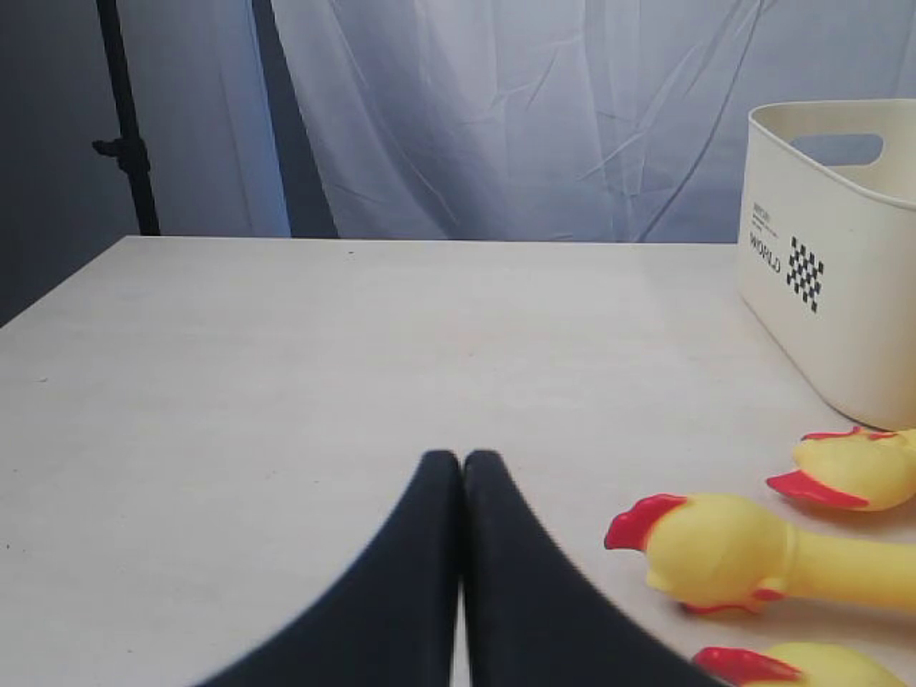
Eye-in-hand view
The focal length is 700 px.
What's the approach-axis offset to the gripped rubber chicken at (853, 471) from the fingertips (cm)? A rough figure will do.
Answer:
20 cm
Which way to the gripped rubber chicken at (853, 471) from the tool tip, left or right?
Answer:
right
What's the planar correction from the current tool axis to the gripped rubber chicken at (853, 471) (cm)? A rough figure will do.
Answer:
right by 19 cm, down by 12 cm
